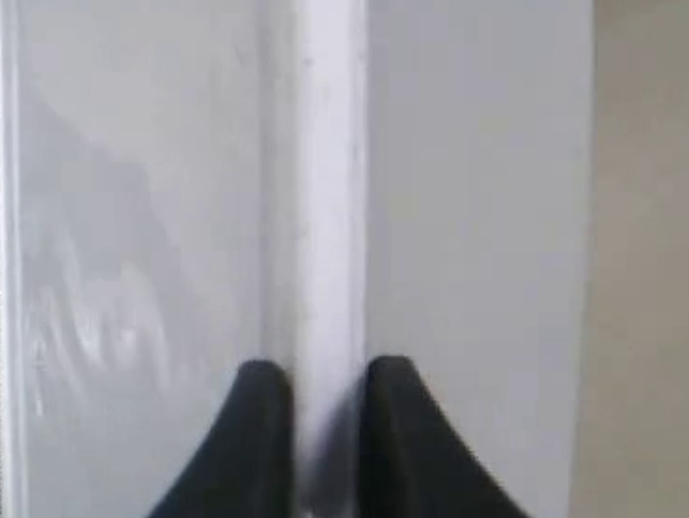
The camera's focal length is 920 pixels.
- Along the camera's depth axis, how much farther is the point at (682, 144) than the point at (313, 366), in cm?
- Subtracting the depth of the point at (313, 366) from that of the point at (682, 144) gives 17.2cm.
